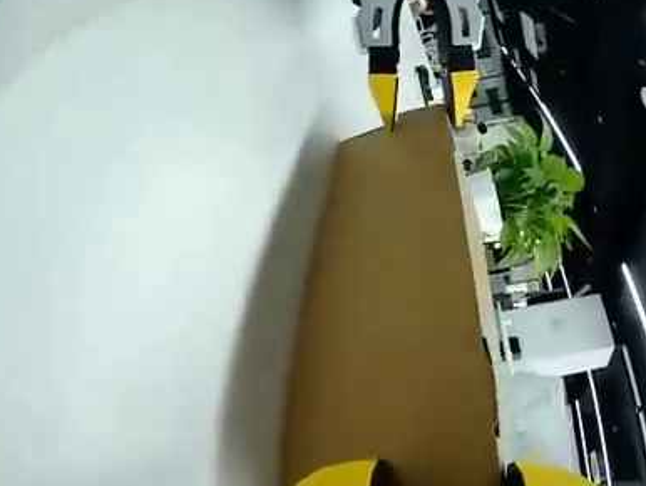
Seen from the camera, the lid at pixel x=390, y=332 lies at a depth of 14.4 centimetres.
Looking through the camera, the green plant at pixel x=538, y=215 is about 66.8 centimetres away.
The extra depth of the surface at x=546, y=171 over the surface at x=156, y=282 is 54.1 centimetres.
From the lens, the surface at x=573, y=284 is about 463.7 centimetres away.
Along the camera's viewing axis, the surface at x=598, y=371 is 427.5 centimetres out.
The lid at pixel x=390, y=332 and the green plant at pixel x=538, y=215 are 68.9 centimetres apart.
